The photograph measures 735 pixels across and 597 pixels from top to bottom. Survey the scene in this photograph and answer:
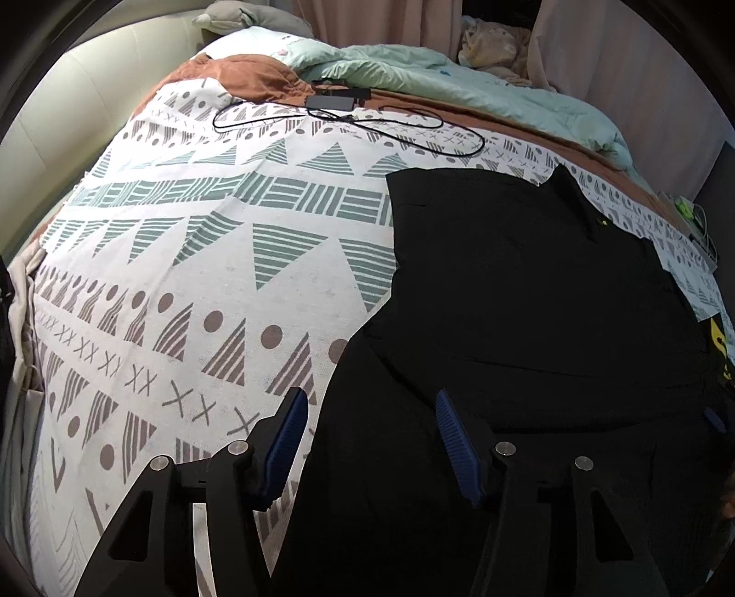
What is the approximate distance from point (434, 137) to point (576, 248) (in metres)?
0.26

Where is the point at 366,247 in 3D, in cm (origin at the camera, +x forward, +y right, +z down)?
(21.8, -0.2, -5.6)

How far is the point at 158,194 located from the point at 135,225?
60 millimetres

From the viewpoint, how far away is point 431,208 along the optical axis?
22.6cm

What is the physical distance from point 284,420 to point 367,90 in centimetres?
61.6

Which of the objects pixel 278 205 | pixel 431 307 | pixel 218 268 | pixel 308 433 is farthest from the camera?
pixel 278 205

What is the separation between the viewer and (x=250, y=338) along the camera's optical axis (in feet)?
0.54

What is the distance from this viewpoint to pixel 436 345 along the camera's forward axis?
0.15 m

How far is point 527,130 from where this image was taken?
47.9 centimetres

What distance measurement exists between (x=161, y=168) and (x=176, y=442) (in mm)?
380

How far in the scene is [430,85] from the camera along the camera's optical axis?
19.93 inches

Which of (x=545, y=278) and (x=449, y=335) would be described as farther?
(x=545, y=278)

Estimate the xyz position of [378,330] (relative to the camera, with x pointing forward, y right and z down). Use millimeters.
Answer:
(156, 5, 7)

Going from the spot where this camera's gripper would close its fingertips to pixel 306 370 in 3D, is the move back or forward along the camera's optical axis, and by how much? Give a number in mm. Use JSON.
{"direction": "forward", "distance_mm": 26}

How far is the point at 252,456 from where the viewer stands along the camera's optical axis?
6.9cm

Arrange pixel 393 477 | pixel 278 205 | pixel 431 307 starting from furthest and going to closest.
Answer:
pixel 278 205
pixel 431 307
pixel 393 477

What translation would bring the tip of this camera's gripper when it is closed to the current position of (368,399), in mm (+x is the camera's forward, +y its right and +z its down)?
(3, 0, 4)

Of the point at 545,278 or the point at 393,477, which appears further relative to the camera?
the point at 545,278

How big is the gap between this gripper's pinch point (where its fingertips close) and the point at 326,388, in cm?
3.2

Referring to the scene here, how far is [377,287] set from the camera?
0.640 feet

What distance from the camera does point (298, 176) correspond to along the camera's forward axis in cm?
26.6

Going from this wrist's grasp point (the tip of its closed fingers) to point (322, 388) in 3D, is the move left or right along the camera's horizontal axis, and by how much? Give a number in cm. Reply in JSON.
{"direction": "left", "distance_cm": 2.6}

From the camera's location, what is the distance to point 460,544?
96mm

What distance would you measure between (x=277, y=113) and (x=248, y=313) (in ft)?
1.30

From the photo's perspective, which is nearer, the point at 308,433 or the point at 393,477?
the point at 393,477

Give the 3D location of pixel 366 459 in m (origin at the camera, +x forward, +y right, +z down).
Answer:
(0.118, -0.001, 0.064)

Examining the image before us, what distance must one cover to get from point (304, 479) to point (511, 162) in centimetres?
46.5
